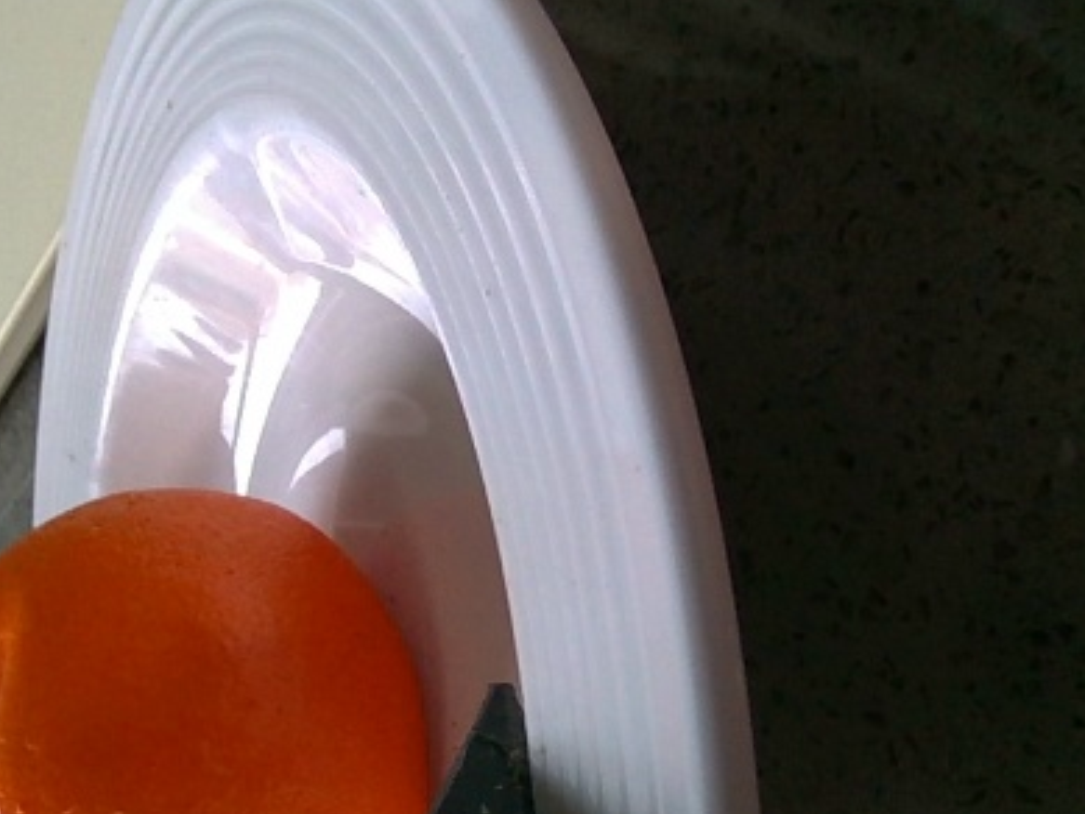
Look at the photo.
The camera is 12.1 centimetres above the countertop.
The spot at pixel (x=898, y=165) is 0.0 centimetres above the countertop.
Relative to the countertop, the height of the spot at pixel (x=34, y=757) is 6.3 centimetres.
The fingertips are 4.1 centimetres off the countertop.
